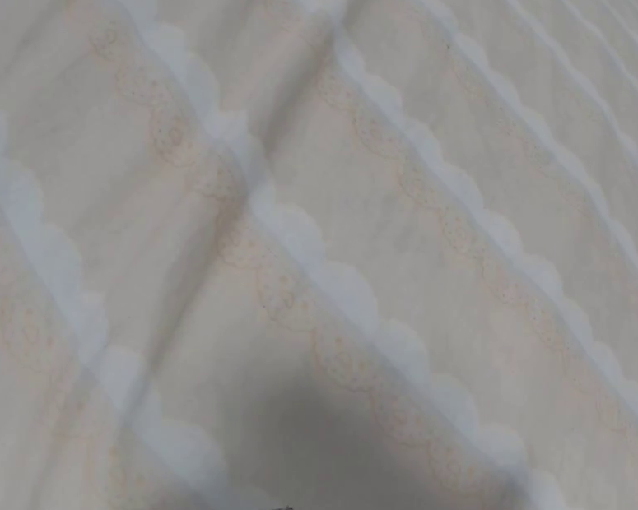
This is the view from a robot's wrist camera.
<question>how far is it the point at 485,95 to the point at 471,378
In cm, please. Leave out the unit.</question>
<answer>15.2</answer>
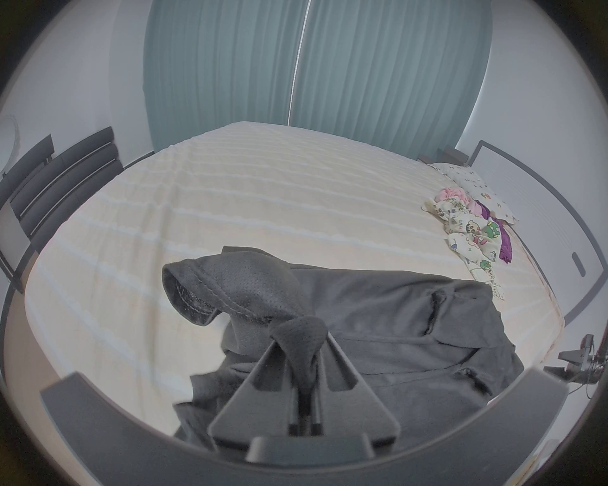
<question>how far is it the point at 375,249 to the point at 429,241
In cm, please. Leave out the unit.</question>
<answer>17.3</answer>
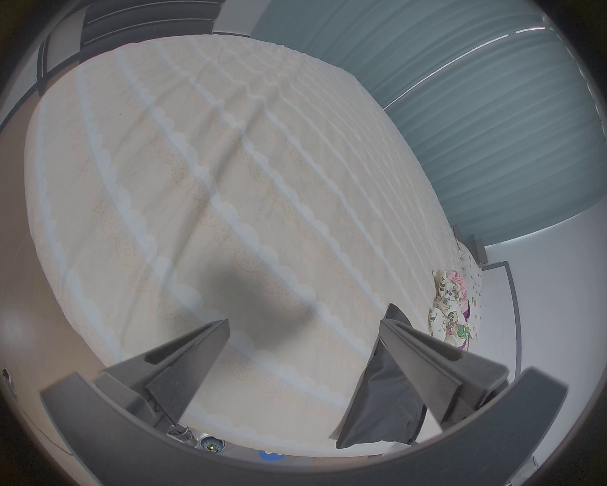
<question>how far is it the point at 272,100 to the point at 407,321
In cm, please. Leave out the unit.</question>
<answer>45.8</answer>
